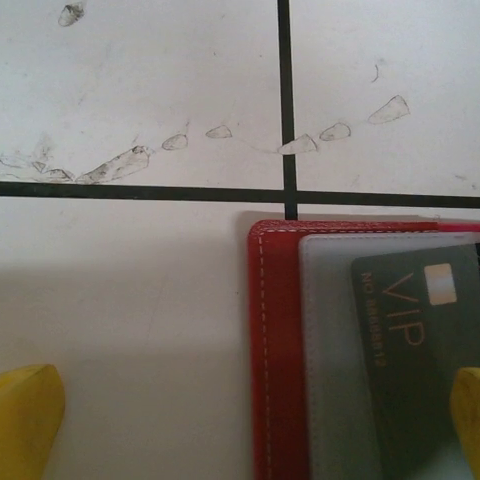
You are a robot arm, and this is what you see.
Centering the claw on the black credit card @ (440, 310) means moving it 0.051 meters to the right and 0.007 meters up.
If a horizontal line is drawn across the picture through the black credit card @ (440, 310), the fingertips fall below it.
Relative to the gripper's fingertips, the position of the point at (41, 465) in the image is lower.
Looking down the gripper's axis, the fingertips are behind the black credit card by 0.021 meters.
